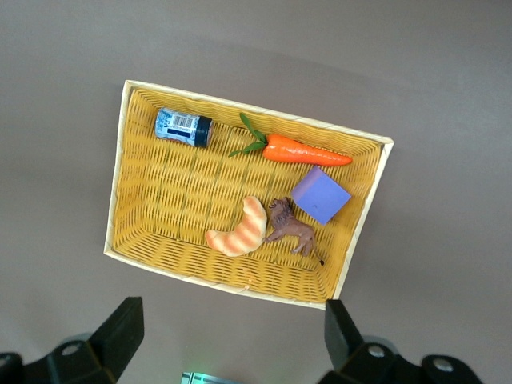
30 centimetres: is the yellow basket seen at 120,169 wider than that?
yes
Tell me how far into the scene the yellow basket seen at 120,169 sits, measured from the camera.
46.0 centimetres
